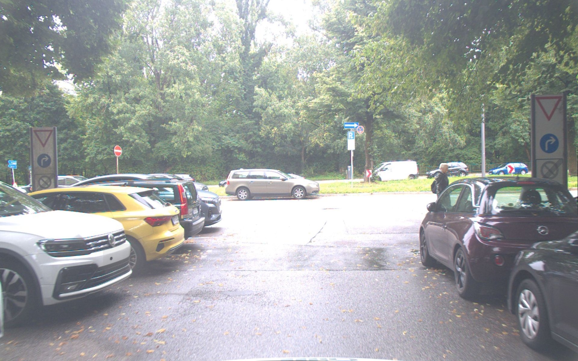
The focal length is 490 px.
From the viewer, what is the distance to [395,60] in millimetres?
11855

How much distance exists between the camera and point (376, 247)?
33.3 feet

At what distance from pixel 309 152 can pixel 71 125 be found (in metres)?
30.8

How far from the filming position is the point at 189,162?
6002cm

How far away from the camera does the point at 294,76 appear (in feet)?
193

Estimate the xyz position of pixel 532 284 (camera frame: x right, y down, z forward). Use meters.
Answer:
(2.19, 0.94, 4.47)

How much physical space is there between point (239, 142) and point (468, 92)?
161 feet

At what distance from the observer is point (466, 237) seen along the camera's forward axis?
19.6ft

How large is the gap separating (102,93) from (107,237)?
5422cm

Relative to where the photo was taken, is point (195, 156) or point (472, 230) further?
point (195, 156)

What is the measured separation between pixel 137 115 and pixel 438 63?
4994 centimetres

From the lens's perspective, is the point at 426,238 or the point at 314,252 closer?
the point at 426,238

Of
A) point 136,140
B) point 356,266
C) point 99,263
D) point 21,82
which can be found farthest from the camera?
point 136,140

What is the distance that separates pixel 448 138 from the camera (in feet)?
194

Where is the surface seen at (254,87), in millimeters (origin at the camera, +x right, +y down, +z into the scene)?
(-5214, -11453, 64669)

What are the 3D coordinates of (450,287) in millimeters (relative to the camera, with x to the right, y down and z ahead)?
(2115, 1417, 6566)

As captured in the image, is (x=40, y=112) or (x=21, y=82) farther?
(x=40, y=112)

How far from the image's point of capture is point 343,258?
9104 millimetres

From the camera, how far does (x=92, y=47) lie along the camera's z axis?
34.7 ft

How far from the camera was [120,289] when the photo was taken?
682cm

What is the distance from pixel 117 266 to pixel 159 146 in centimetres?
5379

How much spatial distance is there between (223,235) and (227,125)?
58064mm

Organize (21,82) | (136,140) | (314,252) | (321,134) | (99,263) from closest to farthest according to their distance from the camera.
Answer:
(99,263) < (314,252) < (21,82) < (136,140) < (321,134)
